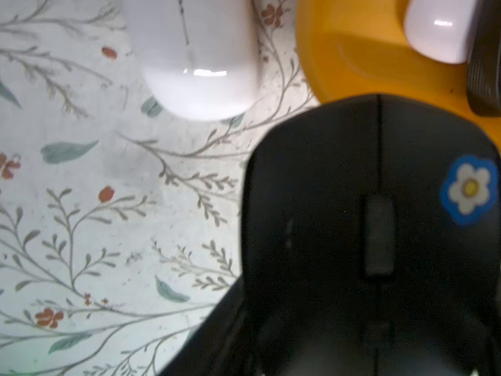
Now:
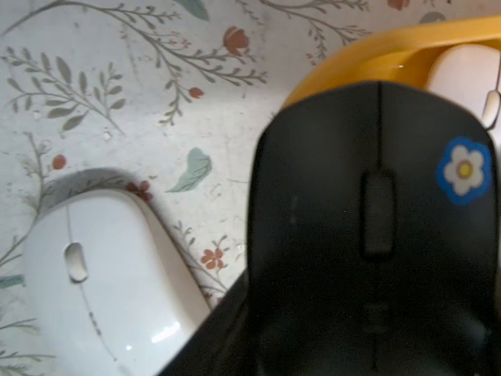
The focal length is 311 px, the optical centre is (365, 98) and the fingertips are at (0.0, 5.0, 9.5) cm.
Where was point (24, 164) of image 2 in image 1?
out of view
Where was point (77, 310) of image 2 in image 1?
out of view
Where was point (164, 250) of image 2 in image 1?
out of view
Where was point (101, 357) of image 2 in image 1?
[178, 37]
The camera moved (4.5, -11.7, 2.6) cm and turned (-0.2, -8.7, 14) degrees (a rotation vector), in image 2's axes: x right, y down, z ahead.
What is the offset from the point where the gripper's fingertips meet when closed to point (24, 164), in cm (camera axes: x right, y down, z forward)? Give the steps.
In image 1: out of view, so can't triangulate
Estimated depth ~ 14.9 cm
Right of the camera ~ -16.4 cm
Down from the camera ~ 3.0 cm
From the fingertips = (right, down, depth) - fingertips = (-16.4, 3.0, 14.9) - (0.0, 5.0, 9.5) = (-16.4, -2.0, 5.4) cm
Between the fingers? no
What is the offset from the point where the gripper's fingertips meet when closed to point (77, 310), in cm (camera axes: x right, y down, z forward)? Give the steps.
In image 1: out of view, so can't triangulate
Estimated depth ~ 13.6 cm
Right of the camera ~ -12.6 cm
Down from the camera ~ 8.7 cm
From the fingertips = (right, down, depth) - fingertips = (-12.6, 8.7, 13.6) - (0.0, 5.0, 9.5) = (-12.6, 3.7, 4.1) cm
Between the fingers? no
